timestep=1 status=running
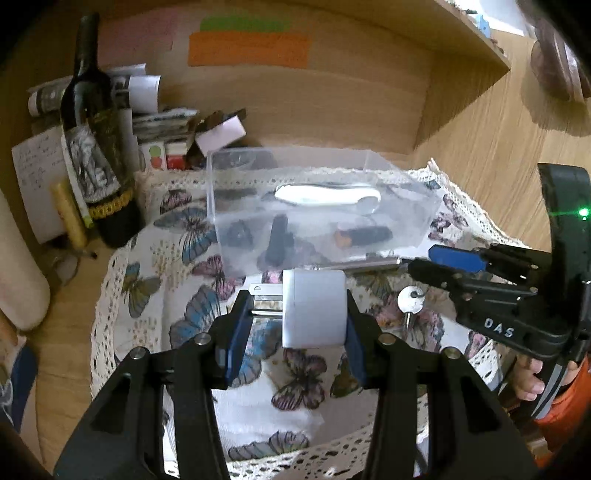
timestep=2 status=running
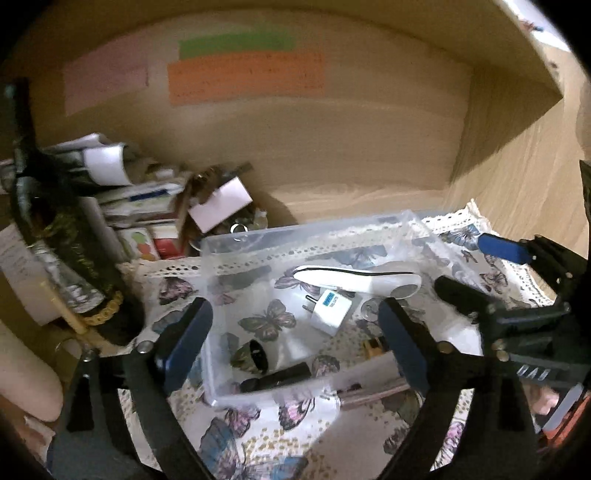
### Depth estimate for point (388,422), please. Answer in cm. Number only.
13.8

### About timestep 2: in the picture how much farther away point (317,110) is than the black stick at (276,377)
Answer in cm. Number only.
11.5

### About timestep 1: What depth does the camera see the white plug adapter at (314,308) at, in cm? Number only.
9.2

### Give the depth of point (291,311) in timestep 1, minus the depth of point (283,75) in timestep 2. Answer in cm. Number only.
-14.5

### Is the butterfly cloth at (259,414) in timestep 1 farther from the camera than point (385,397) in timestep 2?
No.

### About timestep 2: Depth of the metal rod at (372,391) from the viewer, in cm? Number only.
16.5

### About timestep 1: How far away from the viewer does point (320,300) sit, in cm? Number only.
9.4

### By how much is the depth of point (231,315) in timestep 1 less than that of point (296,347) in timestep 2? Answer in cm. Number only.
10.8

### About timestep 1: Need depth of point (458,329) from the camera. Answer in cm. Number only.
17.7

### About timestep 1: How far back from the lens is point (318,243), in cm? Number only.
21.4

